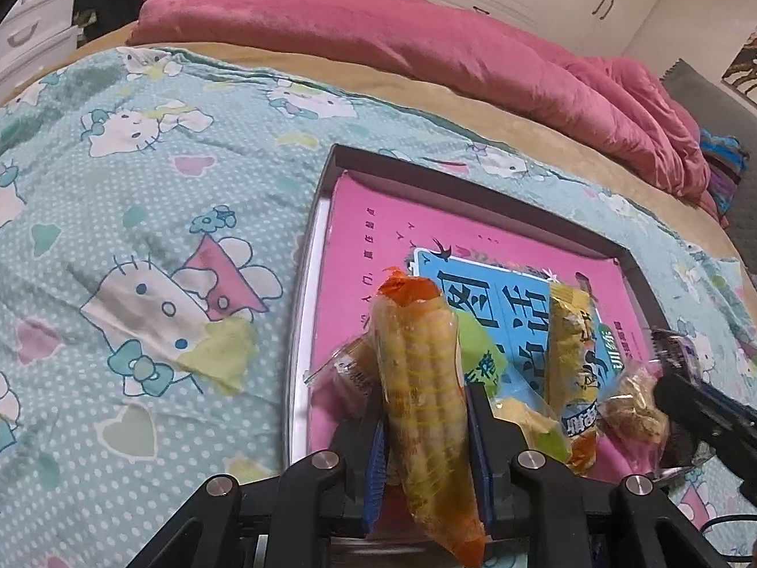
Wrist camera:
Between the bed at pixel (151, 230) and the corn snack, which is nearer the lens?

the corn snack

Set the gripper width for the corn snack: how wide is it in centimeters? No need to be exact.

2 cm

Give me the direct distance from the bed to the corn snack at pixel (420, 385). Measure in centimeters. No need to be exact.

18 cm

